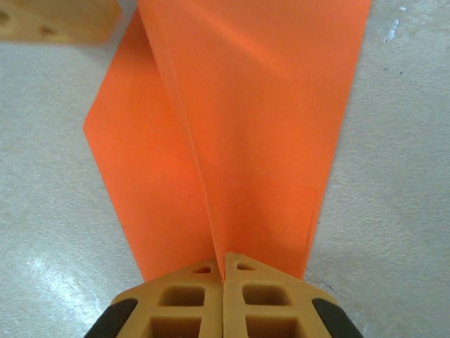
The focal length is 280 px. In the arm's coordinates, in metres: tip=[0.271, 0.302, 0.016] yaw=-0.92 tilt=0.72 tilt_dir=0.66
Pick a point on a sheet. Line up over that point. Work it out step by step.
Sheet: at (260, 127)
Going straight down, the gripper lands at: (225, 267)
Error right in the picture ≈ 0.013 m
Error up in the picture ≈ 0.049 m
Picture right, in the arm's axes = (cos(yaw), sin(yaw)) = (cos(-0.92), sin(-0.92)) = (0.606, -0.796)
Picture up, in the arm's axes = (-sin(yaw), cos(yaw)) = (0.796, 0.606)
Move = error right * picture right + error up * picture up = 0.013 * (0.606, -0.796) + 0.049 * (0.796, 0.606) = (0.047, 0.019) m
Target = tip + move = (0.271, 0.302) + (0.047, 0.019) = (0.318, 0.321) m
Length of the move = sqrt(0.047^2 + 0.019^2) = 0.051 m
Lined up to begin with (within 0.02 m)? 0.051 >= 0.02, so no
